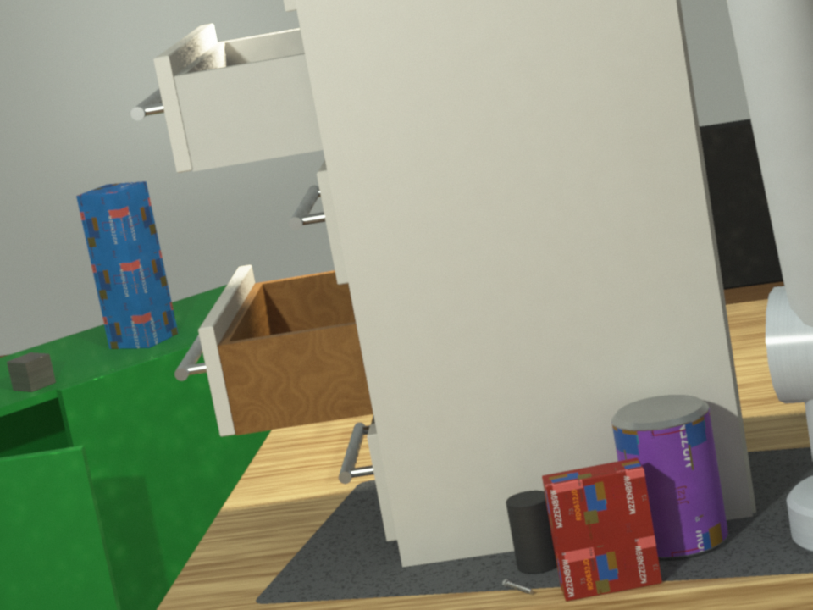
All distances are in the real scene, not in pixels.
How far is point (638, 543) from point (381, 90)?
1.272ft

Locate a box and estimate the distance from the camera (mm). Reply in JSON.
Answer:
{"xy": [602, 529], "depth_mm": 1545}

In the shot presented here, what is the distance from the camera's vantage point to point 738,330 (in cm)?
219.1

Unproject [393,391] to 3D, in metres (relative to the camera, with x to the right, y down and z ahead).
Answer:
(-0.010, 0.068, 1.654)

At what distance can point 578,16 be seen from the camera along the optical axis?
61.99 inches

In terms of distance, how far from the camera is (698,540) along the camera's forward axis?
1590 mm

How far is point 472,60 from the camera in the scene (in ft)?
5.21

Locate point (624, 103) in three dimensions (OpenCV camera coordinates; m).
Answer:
(0.163, -0.150, 1.588)

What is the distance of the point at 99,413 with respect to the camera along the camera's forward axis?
272.7 cm

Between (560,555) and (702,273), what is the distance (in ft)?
0.80

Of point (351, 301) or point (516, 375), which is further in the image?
point (351, 301)

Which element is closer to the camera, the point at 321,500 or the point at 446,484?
the point at 446,484

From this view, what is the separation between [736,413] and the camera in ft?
5.38

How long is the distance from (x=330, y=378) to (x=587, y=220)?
0.793 feet

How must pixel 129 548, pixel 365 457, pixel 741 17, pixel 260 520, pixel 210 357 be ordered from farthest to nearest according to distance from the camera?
1. pixel 129 548
2. pixel 365 457
3. pixel 260 520
4. pixel 210 357
5. pixel 741 17

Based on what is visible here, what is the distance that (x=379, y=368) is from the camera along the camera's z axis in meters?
1.65

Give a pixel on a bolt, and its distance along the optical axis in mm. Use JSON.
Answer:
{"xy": [516, 586], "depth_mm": 1592}

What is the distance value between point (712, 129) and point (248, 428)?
5.854 feet

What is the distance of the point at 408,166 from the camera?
5.284ft
